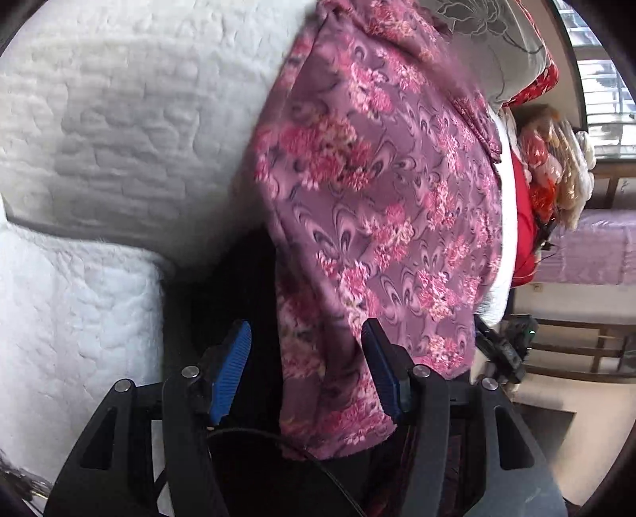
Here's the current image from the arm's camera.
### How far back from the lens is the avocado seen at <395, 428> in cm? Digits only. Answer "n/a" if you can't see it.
n/a

